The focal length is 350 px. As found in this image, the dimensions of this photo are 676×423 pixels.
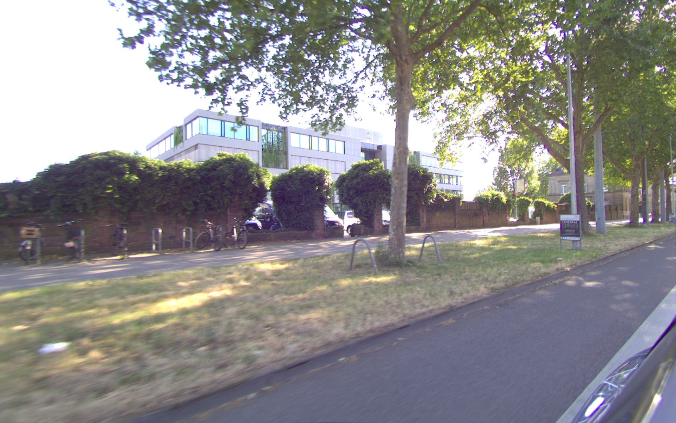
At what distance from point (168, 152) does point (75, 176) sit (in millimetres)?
51319

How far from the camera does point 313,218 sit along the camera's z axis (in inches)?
722

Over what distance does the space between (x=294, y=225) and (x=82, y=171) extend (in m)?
9.16

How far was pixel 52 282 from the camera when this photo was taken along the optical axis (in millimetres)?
6887

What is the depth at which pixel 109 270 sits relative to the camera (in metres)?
8.46

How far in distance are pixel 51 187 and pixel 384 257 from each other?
10.9 metres

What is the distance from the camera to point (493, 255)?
10.1 meters

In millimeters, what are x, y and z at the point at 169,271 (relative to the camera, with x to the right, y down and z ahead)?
(-3762, 1401, 8008)

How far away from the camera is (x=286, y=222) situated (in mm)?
18250

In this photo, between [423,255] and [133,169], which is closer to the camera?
[423,255]

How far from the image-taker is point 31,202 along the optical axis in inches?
442

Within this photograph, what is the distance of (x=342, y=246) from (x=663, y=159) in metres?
47.7

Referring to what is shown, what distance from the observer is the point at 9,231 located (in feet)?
35.5

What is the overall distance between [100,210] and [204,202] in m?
3.55

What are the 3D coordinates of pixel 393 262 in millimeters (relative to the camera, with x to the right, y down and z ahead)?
(1476, 1288, 8580)

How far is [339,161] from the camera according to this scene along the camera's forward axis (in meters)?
65.5

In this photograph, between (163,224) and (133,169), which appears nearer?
(133,169)

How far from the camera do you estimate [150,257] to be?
35.4 feet

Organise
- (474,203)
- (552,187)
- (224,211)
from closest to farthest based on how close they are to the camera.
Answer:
(224,211), (474,203), (552,187)

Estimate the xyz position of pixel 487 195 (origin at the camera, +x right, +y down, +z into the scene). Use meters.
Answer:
(13.43, -1.00, 30.40)

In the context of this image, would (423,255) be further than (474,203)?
No

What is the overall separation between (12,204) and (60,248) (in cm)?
185

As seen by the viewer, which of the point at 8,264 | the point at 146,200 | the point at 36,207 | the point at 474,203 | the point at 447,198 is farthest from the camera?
the point at 474,203
